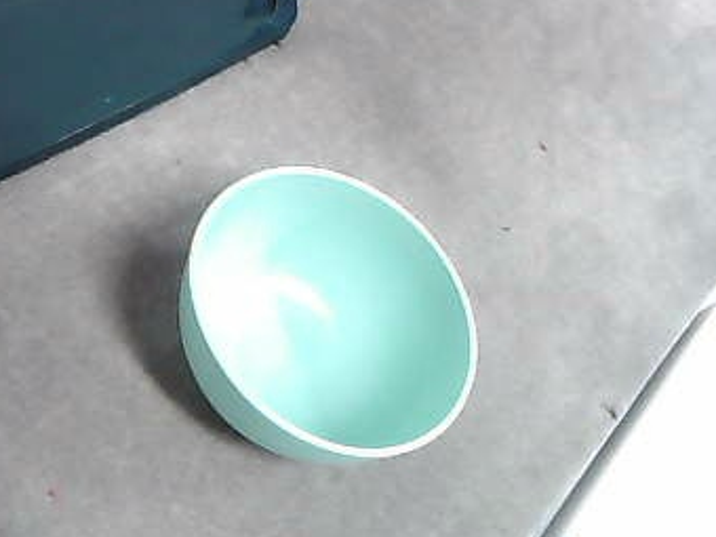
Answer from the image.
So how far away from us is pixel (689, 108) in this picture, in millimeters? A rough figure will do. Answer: 657
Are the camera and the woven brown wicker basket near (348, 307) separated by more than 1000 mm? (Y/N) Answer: No woven brown wicker basket visible
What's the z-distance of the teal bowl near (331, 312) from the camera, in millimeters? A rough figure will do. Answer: 418
